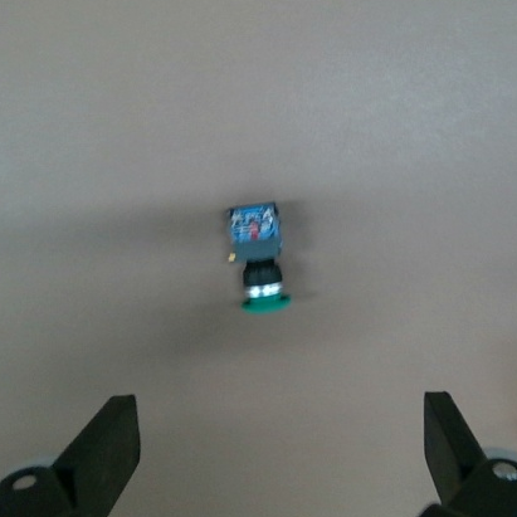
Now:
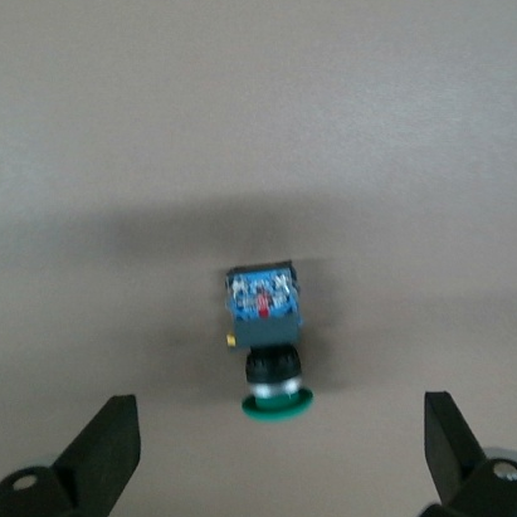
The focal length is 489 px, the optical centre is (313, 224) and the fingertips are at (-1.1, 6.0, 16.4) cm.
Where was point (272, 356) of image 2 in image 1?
[261, 267]
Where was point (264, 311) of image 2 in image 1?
[254, 235]
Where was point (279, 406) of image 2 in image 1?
[267, 302]
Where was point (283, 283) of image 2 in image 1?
[268, 215]
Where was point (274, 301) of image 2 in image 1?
[262, 228]
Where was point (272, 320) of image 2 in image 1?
[260, 241]
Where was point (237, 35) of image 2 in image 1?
[233, 37]
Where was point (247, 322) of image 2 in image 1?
[242, 243]
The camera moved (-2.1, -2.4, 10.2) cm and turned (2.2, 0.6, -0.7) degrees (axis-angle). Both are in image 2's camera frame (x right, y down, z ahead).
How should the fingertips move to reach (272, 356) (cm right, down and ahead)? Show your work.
Match in image 1: (261, 267)
Lens distortion: small
With the camera's turn undone = (261, 267) rotated by (-2.2, -0.6, 0.7) degrees = (255, 285)
Parallax in y = 285 − 356 = -71 px
Pixels from centre = 285 − 224 = 61 px
Depth = (focal length × move down − pixels from centre × move ahead) ÷ parallax = (489 × (-2.4) − 61 × 10.2) ÷ (-71) = (-1173.6 − 622.2) ÷ (-71) = -1795.8 ÷ (-71) = 25.3 cm
Right of the camera = (x − centre x) × depth ÷ focal length = (272 − 313) × 25.3 ÷ 489 = -2.1 cm
Down from the camera = (y − centre y) × depth ÷ focal length = (356 − 224) × 25.3 ÷ 489 = 6.8 cm
Offset = (right, down, depth) − fingertips = (-2.1, 6.8, 25.3) − (-1.1, 6.0, 16.4) = (-1.0, 0.8, 8.9) cm
Would the fingertips close on that exact spot? no
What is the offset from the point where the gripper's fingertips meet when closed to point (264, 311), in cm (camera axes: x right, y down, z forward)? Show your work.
Match in image 1: (254, 235)
Lens distortion: small
With the camera's turn undone = (254, 235) rotated by (-2.2, -0.6, 0.7) degrees = (248, 253)
Parallax in y = 253 − 311 = -58 px
Pixels from centre = 253 − 224 = 29 px
Depth = (focal length × move down − pixels from centre × move ahead) ÷ parallax = (489 × (-2.4) − 29 × 10.2) ÷ (-58) = (-1173.6 − 295.8) ÷ (-58) = -1469.4 ÷ (-58) = 25.3 cm
Right of the camera = (x − centre x) × depth ÷ focal length = (264 − 313) × 25.3 ÷ 489 = -2.5 cm
Down from the camera = (y − centre y) × depth ÷ focal length = (311 − 224) × 25.3 ÷ 489 = 4.5 cm
Offset = (right, down, depth) − fingertips = (-2.5, 4.5, 25.3) − (-1.1, 6.0, 16.4) = (-1.4, -1.5, 8.9) cm
Would the fingertips close on that exact spot? no
